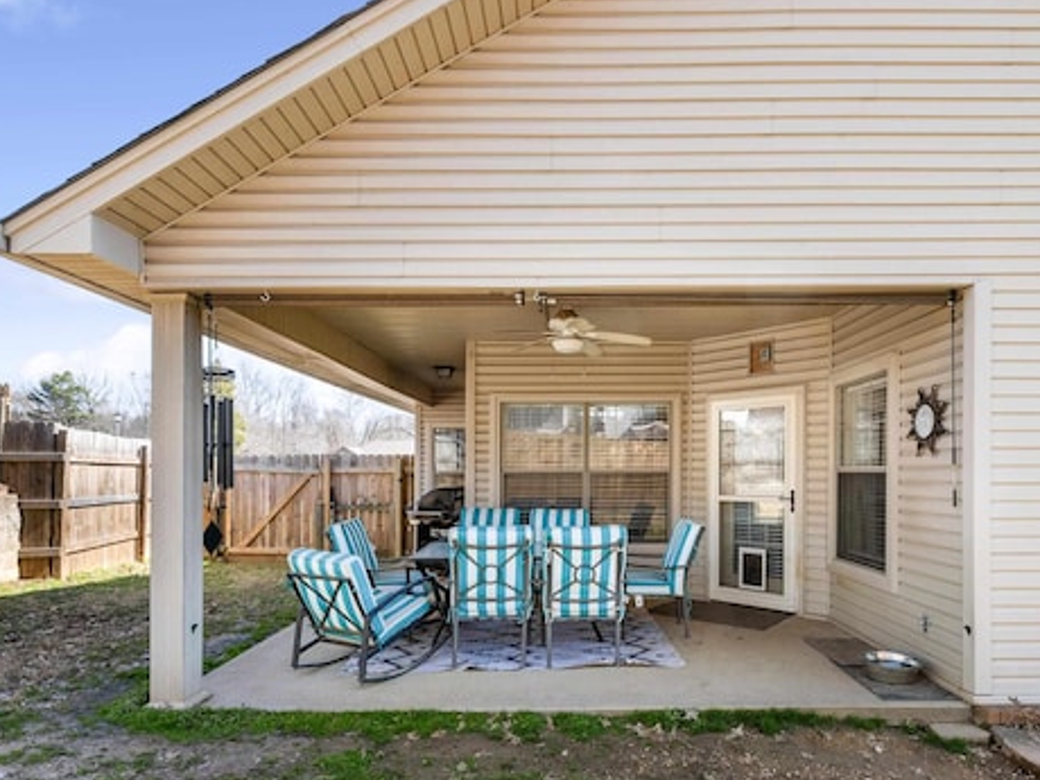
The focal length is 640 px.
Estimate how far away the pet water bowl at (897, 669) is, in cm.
418.4
